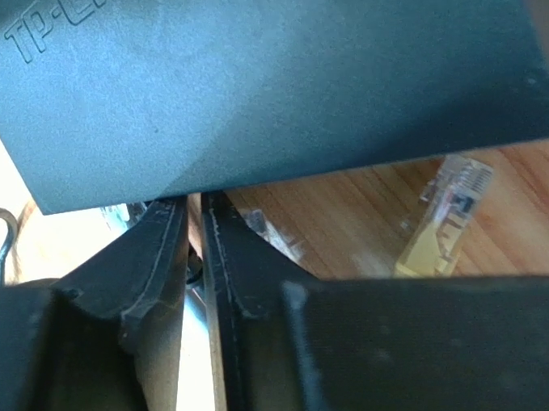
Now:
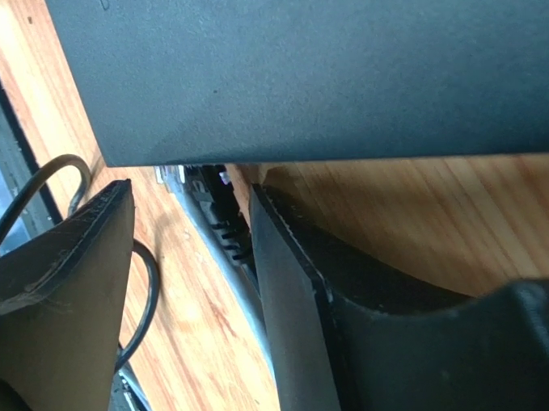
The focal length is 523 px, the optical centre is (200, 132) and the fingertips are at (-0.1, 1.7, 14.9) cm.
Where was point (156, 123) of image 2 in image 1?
[95, 166]
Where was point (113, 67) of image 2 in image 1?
[42, 117]
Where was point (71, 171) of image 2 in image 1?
out of view
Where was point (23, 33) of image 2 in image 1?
out of view
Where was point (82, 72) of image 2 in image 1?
[6, 124]
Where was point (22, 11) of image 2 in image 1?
out of view
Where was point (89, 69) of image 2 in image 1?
[14, 121]
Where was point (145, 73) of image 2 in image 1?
[78, 120]
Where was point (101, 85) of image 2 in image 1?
[29, 136]
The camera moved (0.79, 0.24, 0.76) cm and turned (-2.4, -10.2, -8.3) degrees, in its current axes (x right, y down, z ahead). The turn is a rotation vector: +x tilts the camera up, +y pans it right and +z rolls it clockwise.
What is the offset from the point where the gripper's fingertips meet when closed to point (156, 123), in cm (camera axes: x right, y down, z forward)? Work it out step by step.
Same point in image 1: (95, 166)
Lens distortion: small
Without the rotation = (95, 166) rotated by (2.4, 10.2, 8.3) degrees = (187, 135)
Parallax in x = 187 - 156 = 31 px
Pixels from centre = 187 - 200 = -13 px
Depth = (focal length * move right - pixels from centre * move ahead) / parallax = (523 * 0.79 - (-13) * 0.76) / 31 = (413.17 - (-9.88)) / 31 = 423.05 / 31 = 13.6 cm
Right of the camera = (x - centre x) * depth / focal length = (156 - 200) * 13.6 / 523 = -1.1 cm
Down from the camera = (y - centre y) * depth / focal length = (123 - 132) * 13.6 / 523 = -0.2 cm
Offset = (right, down, depth) - fingertips = (-1.1, -0.2, 13.6) - (-0.1, 1.7, 14.9) = (-1.0, -1.9, -1.3) cm
Between the fingers? no
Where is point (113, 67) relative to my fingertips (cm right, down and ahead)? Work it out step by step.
Same point in image 1: (42, 117)
Lens distortion: small
Without the rotation = (42, 117) rotated by (2.4, 10.2, 8.3) degrees = (144, 81)
Parallax in x = 144 - 113 = 31 px
Pixels from centre = 144 - 200 = -56 px
Depth = (focal length * move right - pixels from centre * move ahead) / parallax = (523 * 0.79 - (-56) * 0.76) / 31 = (413.17 - (-42.56)) / 31 = 455.73 / 31 = 14.7 cm
Right of the camera = (x - centre x) * depth / focal length = (113 - 200) * 14.7 / 523 = -2.4 cm
Down from the camera = (y - centre y) * depth / focal length = (67 - 132) * 14.7 / 523 = -1.8 cm
Offset = (right, down, depth) - fingertips = (-2.4, -1.8, 14.7) - (-0.1, 1.7, 14.9) = (-2.3, -3.5, -0.2) cm
Between the fingers? no
